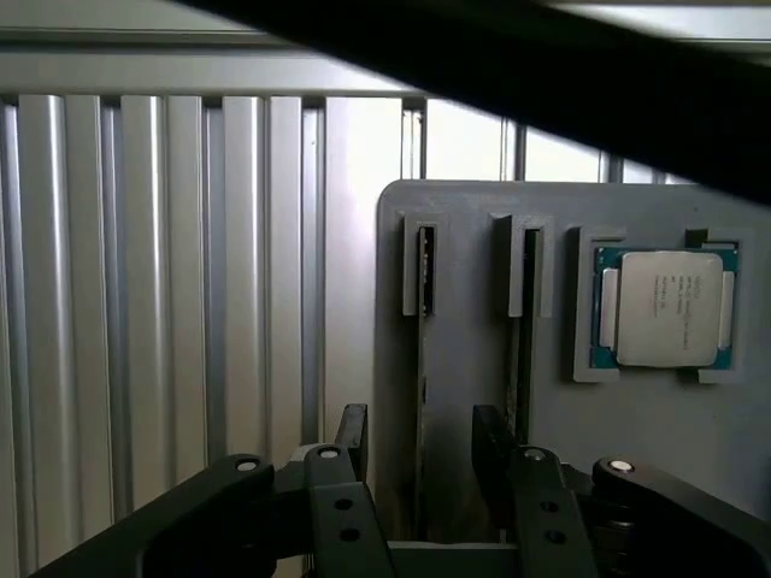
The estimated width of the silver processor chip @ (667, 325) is 4 centimetres.
